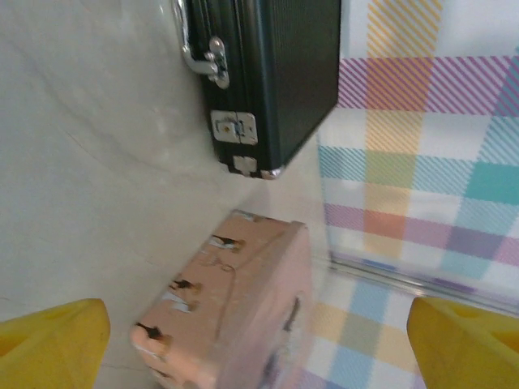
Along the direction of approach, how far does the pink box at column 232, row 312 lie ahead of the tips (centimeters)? 11.8 cm
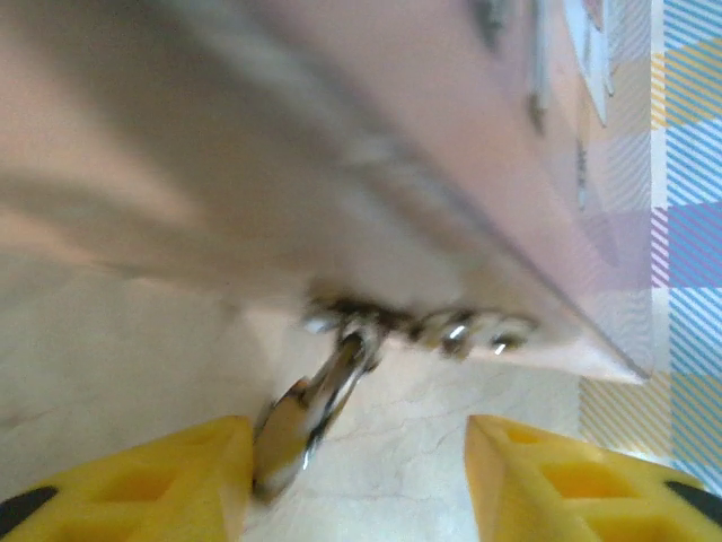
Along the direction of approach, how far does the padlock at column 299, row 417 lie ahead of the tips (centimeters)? 1.1 cm
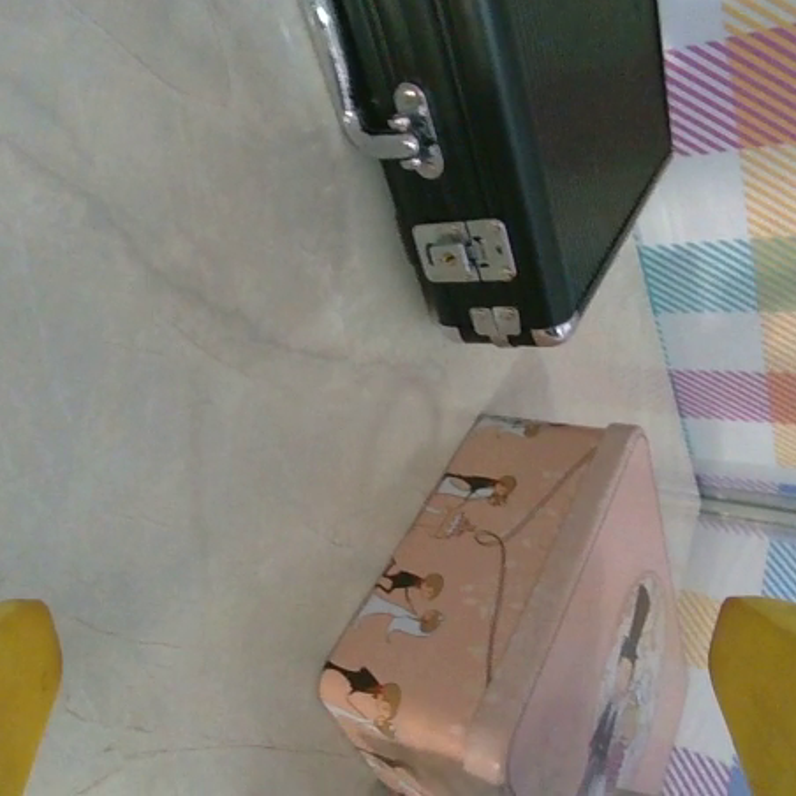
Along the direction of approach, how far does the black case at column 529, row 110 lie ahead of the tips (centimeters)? 19.6 cm
